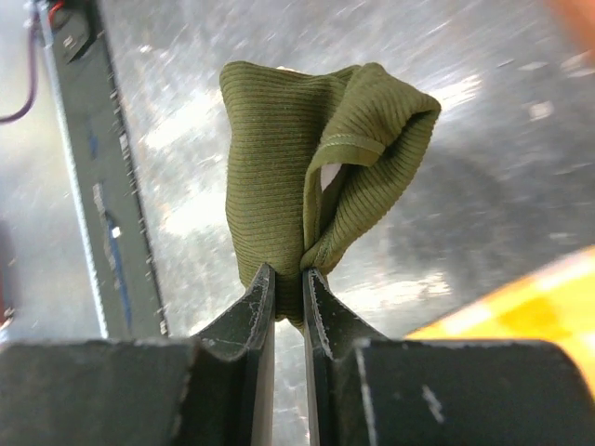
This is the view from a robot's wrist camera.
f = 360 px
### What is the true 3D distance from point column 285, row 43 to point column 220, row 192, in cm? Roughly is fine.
It comes to 13 centimetres.

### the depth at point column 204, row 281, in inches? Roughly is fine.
About 13 inches.

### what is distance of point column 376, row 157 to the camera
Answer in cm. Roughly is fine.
Roughly 11 centimetres from the viewpoint.

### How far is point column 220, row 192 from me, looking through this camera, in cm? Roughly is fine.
I'd say 32 centimetres.

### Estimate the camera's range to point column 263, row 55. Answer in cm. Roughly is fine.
The depth is 28 centimetres.

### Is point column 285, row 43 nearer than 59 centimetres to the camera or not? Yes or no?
Yes

